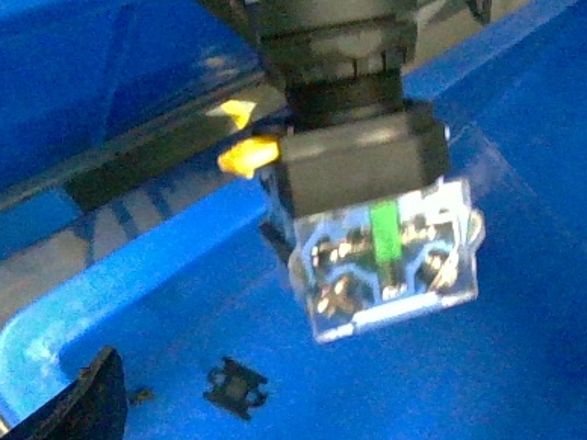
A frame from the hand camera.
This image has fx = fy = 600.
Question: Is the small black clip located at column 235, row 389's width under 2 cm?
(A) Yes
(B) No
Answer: (B) No

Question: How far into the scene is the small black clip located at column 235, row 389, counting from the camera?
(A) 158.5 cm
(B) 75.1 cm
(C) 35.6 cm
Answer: (C) 35.6 cm

